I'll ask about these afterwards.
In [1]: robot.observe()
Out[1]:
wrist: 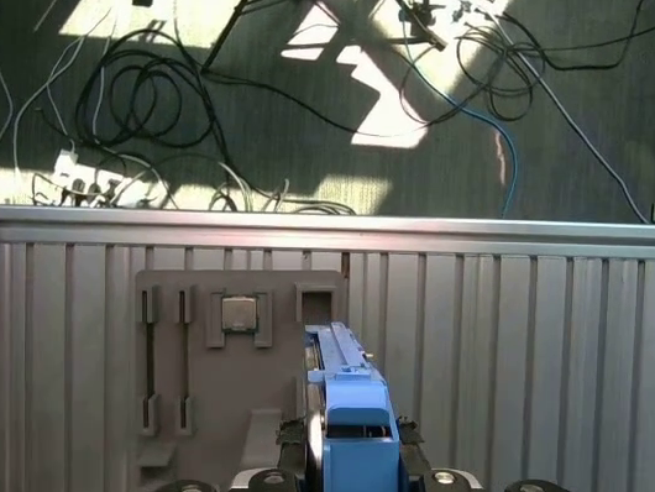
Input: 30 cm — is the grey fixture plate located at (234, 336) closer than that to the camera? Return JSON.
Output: {"estimate": false}
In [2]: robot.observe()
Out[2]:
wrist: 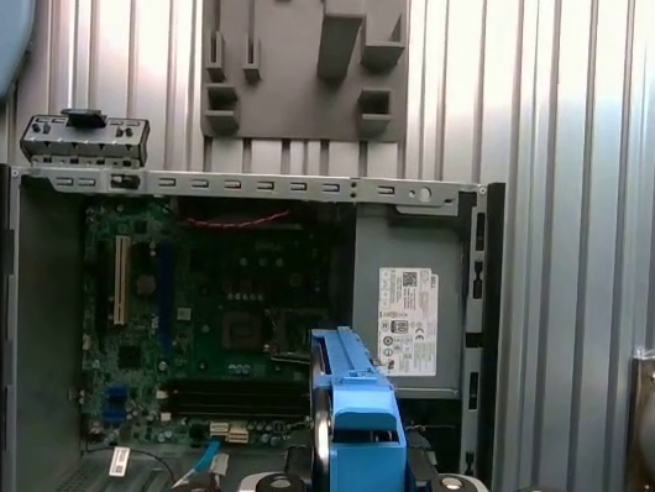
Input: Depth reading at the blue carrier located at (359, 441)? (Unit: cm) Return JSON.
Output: {"estimate_cm": 13.3}
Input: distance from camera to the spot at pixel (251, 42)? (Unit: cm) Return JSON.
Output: {"estimate_cm": 47.7}
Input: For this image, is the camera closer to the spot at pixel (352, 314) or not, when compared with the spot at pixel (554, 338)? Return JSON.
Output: {"estimate": true}
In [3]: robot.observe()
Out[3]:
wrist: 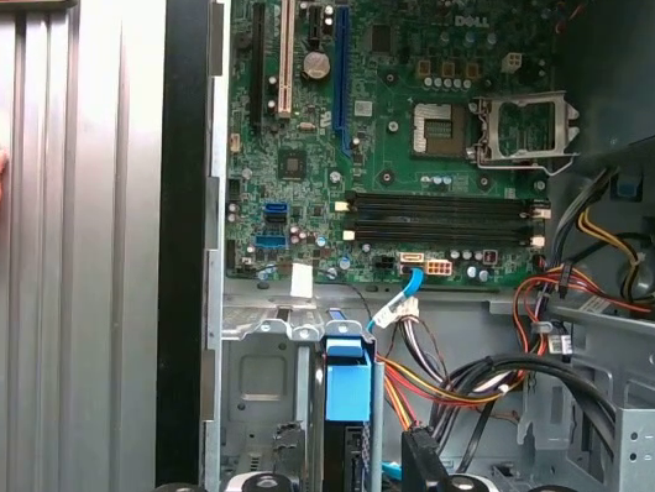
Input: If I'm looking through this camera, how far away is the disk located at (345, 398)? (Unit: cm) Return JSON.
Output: {"estimate_cm": 22.9}
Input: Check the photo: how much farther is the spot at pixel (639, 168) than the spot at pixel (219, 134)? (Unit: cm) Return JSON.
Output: {"estimate_cm": 14.8}
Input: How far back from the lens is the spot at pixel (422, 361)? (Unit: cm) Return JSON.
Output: {"estimate_cm": 35.2}
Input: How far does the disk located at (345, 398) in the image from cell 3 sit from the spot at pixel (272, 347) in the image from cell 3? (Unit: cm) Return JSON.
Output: {"estimate_cm": 16.1}
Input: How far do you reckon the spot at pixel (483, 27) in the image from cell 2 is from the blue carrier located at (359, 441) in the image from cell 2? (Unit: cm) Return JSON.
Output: {"estimate_cm": 50.4}
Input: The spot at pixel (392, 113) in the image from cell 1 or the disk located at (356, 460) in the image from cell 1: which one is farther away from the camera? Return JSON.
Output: {"estimate": "spot at pixel (392, 113) in the image from cell 1"}
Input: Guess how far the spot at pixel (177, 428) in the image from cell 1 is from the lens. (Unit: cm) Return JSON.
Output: {"estimate_cm": 46.2}
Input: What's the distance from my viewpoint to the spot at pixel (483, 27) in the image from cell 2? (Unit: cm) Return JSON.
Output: {"estimate_cm": 52.1}
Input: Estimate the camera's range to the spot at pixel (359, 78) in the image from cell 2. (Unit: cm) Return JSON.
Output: {"estimate_cm": 50.6}
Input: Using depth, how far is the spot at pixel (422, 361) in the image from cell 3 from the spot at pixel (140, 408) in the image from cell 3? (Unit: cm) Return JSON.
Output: {"estimate_cm": 22.3}
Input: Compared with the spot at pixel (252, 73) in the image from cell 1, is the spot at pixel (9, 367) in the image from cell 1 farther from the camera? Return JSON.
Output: {"estimate": false}
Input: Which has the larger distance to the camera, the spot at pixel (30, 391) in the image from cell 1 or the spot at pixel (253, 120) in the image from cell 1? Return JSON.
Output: {"estimate": "spot at pixel (253, 120) in the image from cell 1"}
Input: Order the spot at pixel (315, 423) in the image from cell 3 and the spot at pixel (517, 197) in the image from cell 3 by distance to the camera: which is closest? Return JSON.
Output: {"estimate": "spot at pixel (315, 423) in the image from cell 3"}
